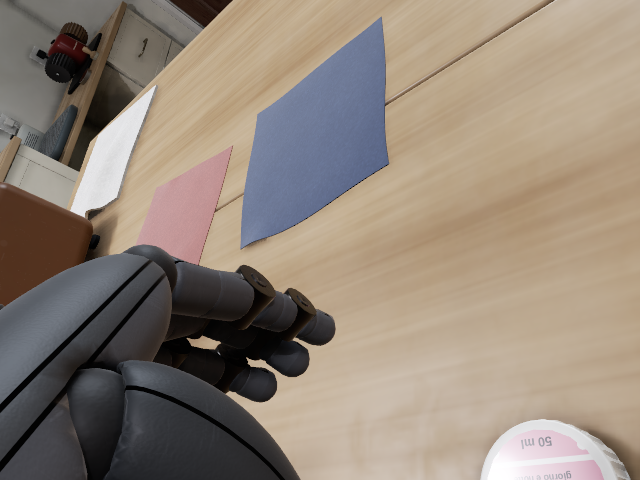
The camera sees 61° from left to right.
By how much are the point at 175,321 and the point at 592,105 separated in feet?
0.812

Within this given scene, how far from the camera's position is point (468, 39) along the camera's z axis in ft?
1.250

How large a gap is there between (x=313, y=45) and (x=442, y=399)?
1.290ft

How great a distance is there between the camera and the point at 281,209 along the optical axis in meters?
0.464

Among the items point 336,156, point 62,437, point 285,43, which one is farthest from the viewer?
point 285,43

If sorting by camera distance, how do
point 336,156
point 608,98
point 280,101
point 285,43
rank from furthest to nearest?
1. point 285,43
2. point 280,101
3. point 336,156
4. point 608,98

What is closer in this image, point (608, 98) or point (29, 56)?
point (608, 98)

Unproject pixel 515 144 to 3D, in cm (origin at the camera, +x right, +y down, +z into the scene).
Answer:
(11.2, -5.4, 31.3)

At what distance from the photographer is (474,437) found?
25.8 cm

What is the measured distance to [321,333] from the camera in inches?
6.87

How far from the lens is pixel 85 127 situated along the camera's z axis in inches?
113.75

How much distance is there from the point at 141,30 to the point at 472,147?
112.09 inches

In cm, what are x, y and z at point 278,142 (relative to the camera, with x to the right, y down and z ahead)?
(-3.9, -9.2, 51.8)

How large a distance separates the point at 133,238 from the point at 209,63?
0.264 metres

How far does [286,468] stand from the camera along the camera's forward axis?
85 millimetres

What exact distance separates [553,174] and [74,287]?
0.258 m

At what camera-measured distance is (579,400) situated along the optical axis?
0.232m

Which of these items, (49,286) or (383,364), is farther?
(383,364)

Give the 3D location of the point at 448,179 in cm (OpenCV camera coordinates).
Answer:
(8.0, -3.7, 34.0)

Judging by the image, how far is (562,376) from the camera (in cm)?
24.1

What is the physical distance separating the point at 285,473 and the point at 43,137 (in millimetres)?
2828

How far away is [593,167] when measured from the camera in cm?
27.2
